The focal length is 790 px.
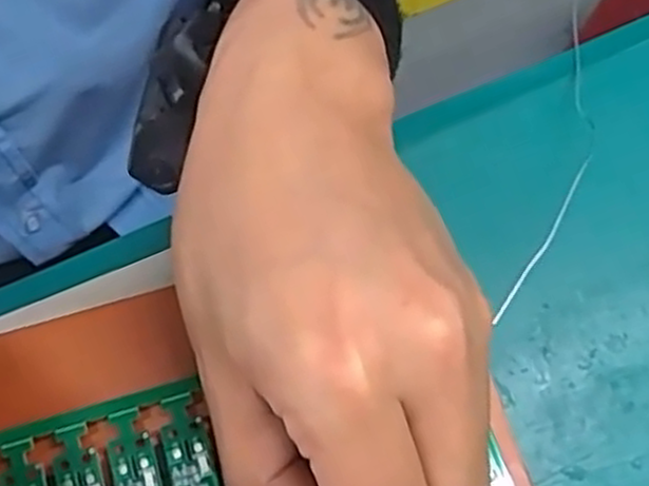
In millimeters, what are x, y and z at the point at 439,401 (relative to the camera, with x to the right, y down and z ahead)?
(26, 36, 179)

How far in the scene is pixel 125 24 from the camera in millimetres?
364

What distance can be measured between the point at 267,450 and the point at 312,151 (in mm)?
80

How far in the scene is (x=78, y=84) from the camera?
0.37m

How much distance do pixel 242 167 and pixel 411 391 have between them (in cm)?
7.1

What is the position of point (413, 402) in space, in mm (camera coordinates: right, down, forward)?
(20, 36, 178)

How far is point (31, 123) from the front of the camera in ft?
1.19

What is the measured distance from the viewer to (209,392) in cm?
21.2

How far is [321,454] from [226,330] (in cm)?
3.9

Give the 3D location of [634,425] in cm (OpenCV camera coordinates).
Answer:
(10.0, 5.9, 25.6)

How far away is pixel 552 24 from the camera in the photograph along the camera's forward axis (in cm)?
122.2

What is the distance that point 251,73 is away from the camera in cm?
22.1

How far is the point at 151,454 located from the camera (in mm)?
242

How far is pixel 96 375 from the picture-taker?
27.1 cm

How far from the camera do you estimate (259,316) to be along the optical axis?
0.18 metres

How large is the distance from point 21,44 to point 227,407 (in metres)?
0.20
